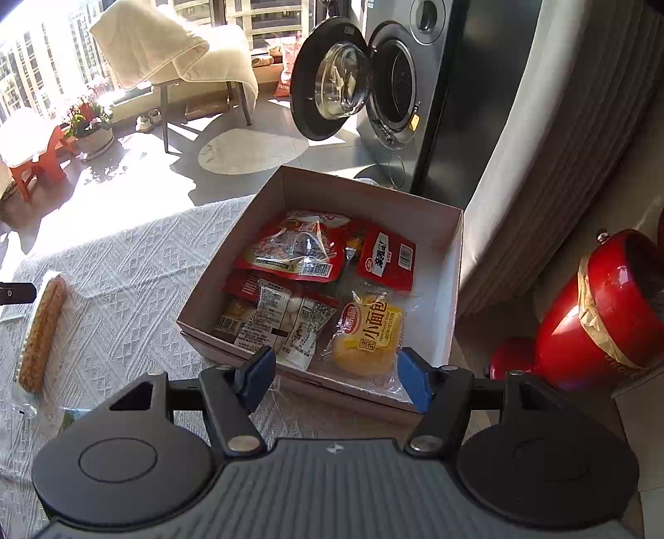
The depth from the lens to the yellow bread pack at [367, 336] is two hundred thirty-five millimetres.
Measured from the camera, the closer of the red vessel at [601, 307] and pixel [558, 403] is pixel [558, 403].
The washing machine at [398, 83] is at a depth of one thousand fifty-two millimetres.
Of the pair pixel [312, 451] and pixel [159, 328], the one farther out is pixel [159, 328].
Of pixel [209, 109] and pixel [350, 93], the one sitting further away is pixel [209, 109].
